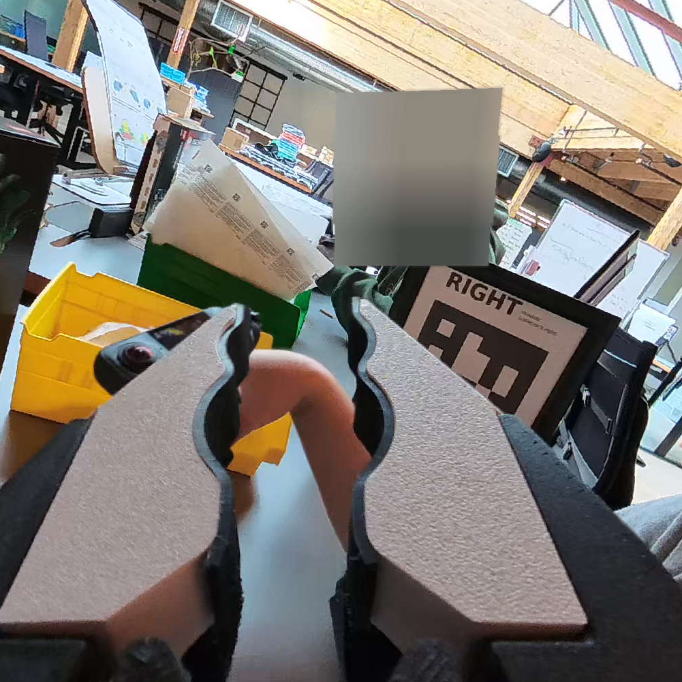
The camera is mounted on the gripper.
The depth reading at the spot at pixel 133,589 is 0.064 meters.
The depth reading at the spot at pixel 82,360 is 0.511 meters.
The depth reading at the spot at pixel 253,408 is 0.434 meters.
